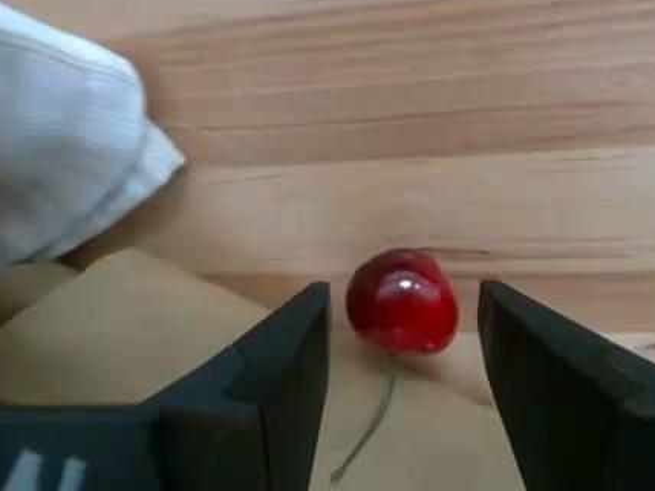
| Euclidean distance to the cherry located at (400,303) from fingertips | 6 mm. |
